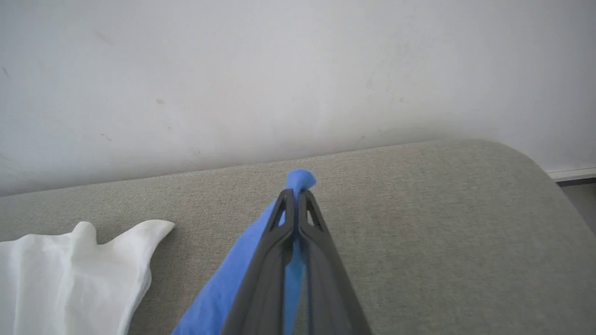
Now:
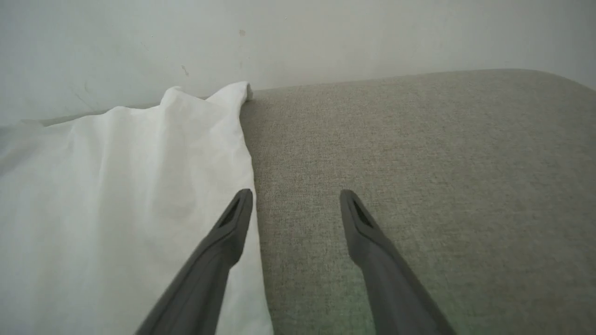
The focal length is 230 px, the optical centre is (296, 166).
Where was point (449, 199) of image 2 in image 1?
out of view
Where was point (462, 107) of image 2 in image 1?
[416, 291]
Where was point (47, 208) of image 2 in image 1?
out of view
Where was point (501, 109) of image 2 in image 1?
[459, 294]
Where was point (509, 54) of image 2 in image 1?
[491, 116]
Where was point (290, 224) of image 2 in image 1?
out of view
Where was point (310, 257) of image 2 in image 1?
out of view
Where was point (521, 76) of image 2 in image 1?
[496, 194]
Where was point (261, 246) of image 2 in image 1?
out of view
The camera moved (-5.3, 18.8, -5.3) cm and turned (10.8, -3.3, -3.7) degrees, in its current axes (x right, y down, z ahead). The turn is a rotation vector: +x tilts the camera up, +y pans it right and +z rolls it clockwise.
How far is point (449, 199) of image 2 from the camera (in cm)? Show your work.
Same point in image 1: out of view, so can't triangulate
Estimated depth: about 13.0 cm
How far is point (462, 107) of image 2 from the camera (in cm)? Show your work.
Same point in image 1: (416, 291)
Lens distortion: small
With the camera's turn undone = (416, 291) rotated by (-10.8, 3.3, 3.7) degrees = (441, 370)
Disparity in y = 370 - 107 = 263 px
Pixels from centre = 370 - 166 = 204 px
Depth = (focal length * move down - pixels from centre * move ahead) / disparity = (230 * 18.8 - 204 * (-5.3)) / 263 = (4324 - (-1081.2)) / 263 = 5405.2 / 263 = 20.6 cm
